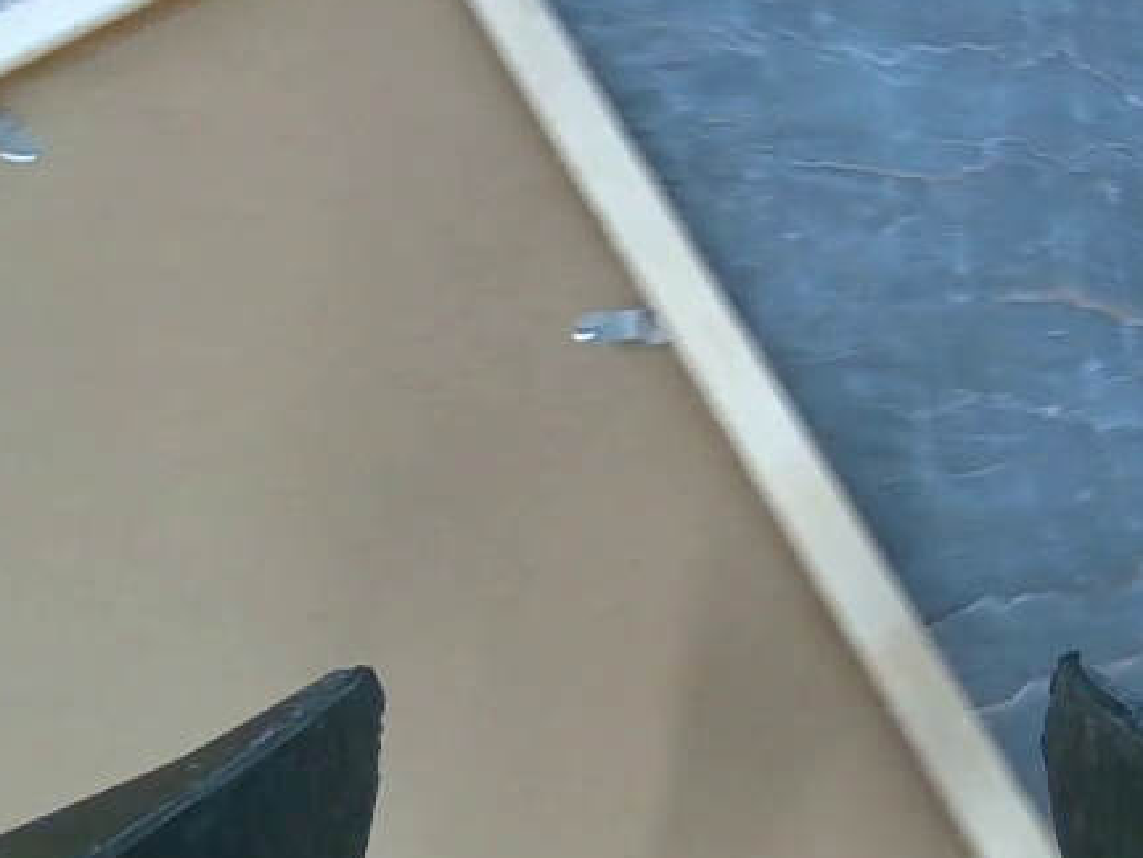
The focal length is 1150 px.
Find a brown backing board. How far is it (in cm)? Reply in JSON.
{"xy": [125, 427], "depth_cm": 26.9}
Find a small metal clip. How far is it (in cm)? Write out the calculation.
Position in the image: (625, 327)
Edge pixels: (575, 327), (662, 327)
Size in the image = 662 - 575 = 87 px
Physical size ≈ 2.1 cm
Distance from the camera = focal length · physical size / size in the image = 1150 · 2.1 / 87 = 27.8 cm
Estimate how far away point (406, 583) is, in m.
0.266
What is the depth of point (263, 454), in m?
0.269
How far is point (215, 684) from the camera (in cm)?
26.0
